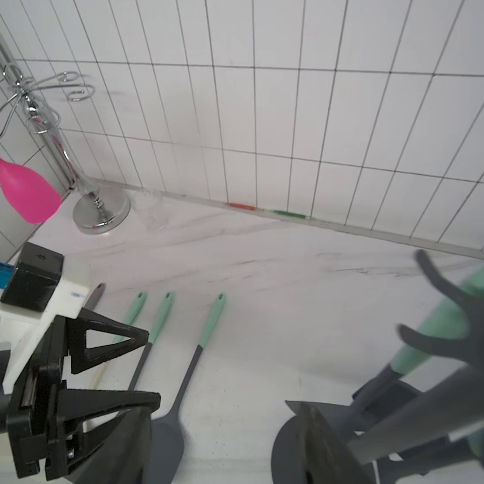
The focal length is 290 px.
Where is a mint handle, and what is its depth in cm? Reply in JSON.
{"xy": [220, 298], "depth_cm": 58.5}
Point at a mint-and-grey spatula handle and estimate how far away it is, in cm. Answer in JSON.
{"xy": [168, 298], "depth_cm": 59.8}
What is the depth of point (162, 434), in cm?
45.0
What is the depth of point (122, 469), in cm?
7.4
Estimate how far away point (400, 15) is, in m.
0.390
